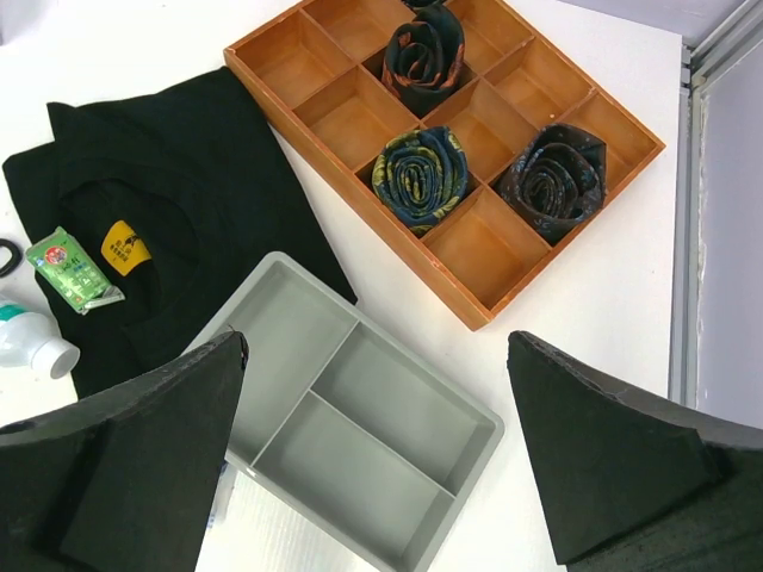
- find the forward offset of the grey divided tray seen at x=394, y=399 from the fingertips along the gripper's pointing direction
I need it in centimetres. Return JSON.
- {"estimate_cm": 9.3}
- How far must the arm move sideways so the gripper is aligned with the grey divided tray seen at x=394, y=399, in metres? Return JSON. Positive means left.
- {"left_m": -0.013}
